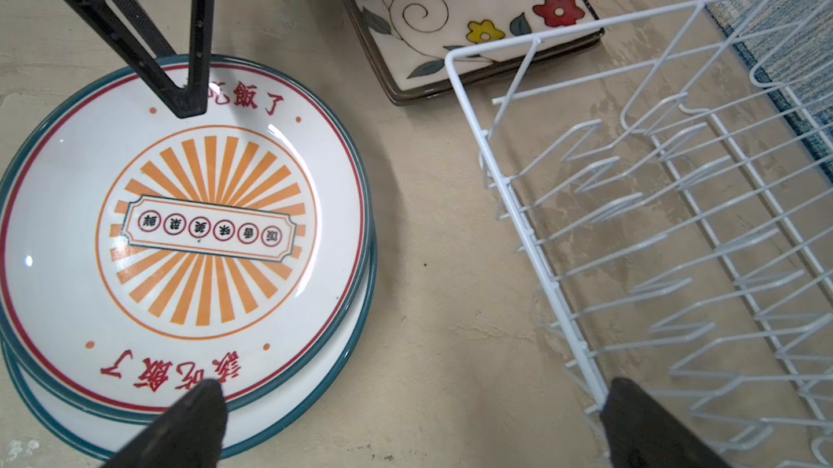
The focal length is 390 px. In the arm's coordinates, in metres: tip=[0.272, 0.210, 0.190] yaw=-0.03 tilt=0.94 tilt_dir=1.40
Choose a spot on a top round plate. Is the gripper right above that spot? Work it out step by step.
Top round plate: pixel (179, 225)
Going straight down, the gripper lands at: (361, 397)
Error right in the image ≈ -0.128 m
Error up in the image ≈ 0.093 m
Image right, in the arm's axes = (cos(yaw), sin(yaw)) = (cos(-0.03), sin(-0.03)) = (1.000, -0.030)
Image up, in the arm's axes = (-sin(yaw), cos(yaw)) = (0.030, 1.000)
Move = error right × image right + error up × image up = -0.128 × (1.000, -0.030) + 0.093 × (0.030, 1.000) = (-0.125, 0.097) m
New position = tip + move = (0.272, 0.210) + (-0.125, 0.097) = (0.147, 0.307) m
Length of the move = √((-0.125)² + 0.097²) = 0.158 m
Lined up (within 0.02 m)? 0.158 ≥ 0.02, so no
